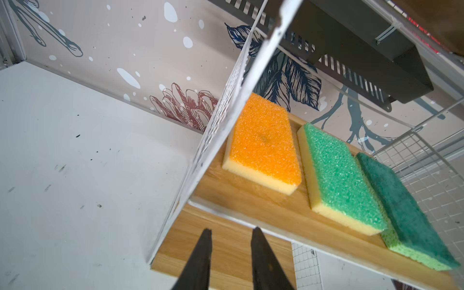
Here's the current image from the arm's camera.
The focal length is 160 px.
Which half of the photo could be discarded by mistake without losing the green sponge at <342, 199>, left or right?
left
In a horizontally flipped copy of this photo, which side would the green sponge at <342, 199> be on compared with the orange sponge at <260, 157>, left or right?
left
